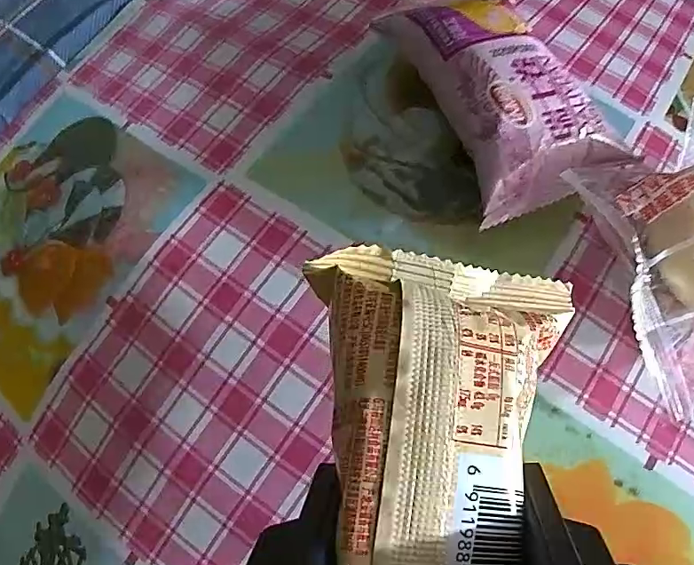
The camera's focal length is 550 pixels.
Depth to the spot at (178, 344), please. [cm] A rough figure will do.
About 18 cm from the camera.
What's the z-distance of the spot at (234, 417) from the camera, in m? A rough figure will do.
The camera is 0.17 m from the spot at (234, 417).
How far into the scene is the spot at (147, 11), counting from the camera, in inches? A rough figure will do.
About 10 in.
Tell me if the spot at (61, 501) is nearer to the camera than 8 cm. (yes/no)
No.
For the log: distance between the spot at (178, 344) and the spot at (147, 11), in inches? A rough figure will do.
The distance is about 8 in.
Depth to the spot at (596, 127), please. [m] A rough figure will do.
Somewhere near 0.17 m.
